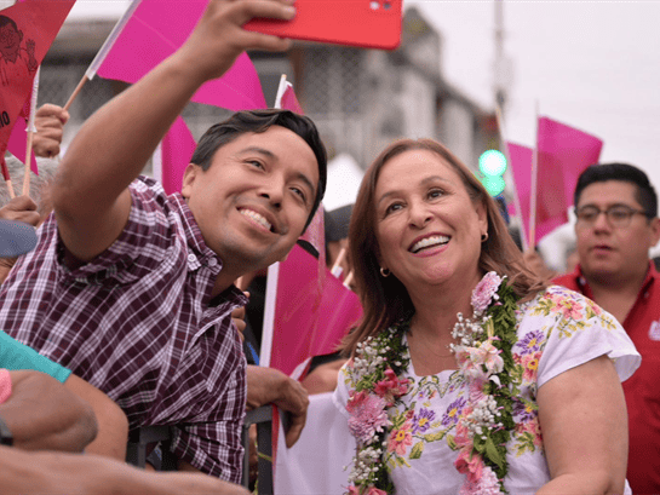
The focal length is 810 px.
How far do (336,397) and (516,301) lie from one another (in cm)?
75

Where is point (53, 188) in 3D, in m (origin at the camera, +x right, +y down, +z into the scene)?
(-0.51, -0.11, 1.51)

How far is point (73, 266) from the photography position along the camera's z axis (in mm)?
1655

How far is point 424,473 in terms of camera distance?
2.44 meters

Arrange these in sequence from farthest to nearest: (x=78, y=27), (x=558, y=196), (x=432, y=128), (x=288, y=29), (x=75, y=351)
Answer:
(x=432, y=128), (x=78, y=27), (x=558, y=196), (x=75, y=351), (x=288, y=29)

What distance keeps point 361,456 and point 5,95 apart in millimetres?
1561

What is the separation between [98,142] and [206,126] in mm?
18690

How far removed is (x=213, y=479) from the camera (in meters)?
0.90

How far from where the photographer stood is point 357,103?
1962 cm

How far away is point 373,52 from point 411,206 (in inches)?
700

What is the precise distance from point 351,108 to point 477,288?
17.3 meters

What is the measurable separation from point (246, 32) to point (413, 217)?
1383 mm

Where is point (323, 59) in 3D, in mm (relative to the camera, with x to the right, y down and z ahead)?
(-148, -4595, 19768)

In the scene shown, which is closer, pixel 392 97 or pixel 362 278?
pixel 362 278

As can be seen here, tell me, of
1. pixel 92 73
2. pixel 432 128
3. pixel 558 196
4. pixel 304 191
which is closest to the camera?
pixel 304 191

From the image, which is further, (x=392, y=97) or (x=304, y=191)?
(x=392, y=97)

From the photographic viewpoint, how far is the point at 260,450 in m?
2.58

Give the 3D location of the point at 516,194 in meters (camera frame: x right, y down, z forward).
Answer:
(1.25, -0.36, 5.41)

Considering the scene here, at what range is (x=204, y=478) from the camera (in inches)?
35.4

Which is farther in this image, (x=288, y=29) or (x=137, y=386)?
(x=137, y=386)

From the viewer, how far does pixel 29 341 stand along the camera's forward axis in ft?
5.81

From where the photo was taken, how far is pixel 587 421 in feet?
7.15

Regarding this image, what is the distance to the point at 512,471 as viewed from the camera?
2294 mm
